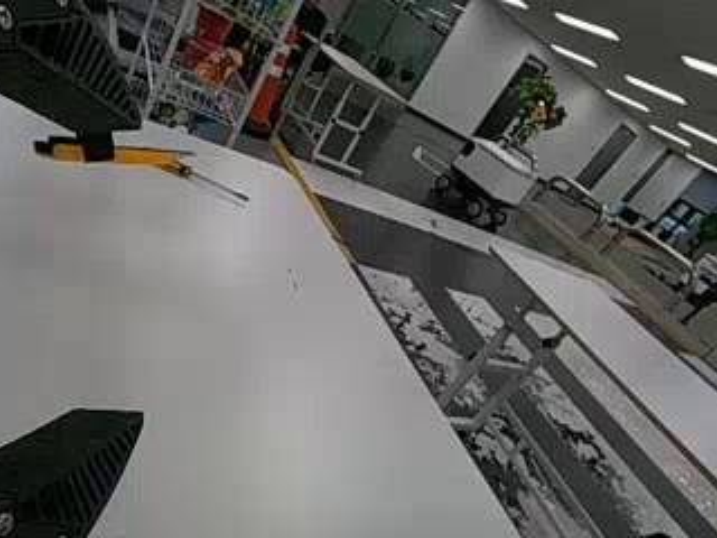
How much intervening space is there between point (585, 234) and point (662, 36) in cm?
236.4

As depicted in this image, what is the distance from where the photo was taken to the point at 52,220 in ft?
1.635

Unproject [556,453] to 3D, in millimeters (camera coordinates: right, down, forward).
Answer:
(870, 818, 2217)

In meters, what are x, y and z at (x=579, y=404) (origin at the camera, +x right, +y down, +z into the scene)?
(1.205, 0.746, 2.768)

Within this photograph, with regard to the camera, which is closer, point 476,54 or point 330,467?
point 330,467

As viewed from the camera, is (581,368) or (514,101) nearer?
(581,368)

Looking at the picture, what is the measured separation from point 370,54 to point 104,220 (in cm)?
650.0

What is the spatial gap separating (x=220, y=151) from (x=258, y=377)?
0.573m

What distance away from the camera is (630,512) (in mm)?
2158

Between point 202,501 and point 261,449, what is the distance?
0.075 m

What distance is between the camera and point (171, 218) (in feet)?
2.071

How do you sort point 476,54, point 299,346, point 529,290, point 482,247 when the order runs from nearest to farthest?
point 299,346
point 529,290
point 482,247
point 476,54

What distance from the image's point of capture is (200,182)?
2.508ft

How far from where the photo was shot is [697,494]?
267.7 centimetres

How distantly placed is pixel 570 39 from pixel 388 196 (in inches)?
178.83

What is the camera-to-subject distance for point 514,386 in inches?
70.80

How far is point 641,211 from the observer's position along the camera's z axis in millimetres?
7244

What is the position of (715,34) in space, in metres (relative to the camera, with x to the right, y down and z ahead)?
(3.417, -2.255, 4.917)

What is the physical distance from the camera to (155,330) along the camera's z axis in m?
0.457

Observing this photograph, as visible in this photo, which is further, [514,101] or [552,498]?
[514,101]

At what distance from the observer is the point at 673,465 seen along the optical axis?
2.815 m

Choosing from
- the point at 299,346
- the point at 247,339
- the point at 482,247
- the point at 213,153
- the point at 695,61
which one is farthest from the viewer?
the point at 695,61

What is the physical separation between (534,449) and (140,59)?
2.036 metres
